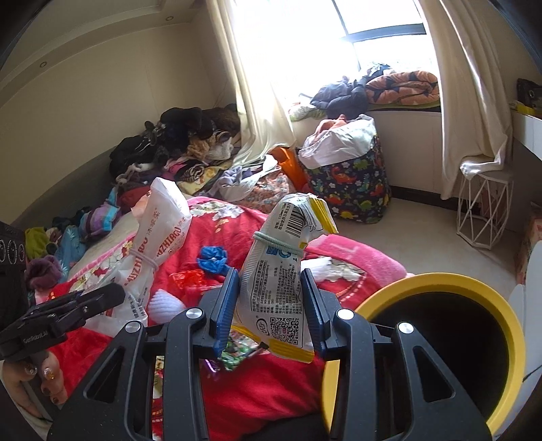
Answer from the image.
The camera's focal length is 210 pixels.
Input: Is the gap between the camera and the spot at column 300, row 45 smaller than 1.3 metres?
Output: No
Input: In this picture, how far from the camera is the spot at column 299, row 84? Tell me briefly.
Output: Close to 1.79 metres.
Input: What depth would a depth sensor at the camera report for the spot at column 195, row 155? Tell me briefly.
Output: Its depth is about 1.65 metres.
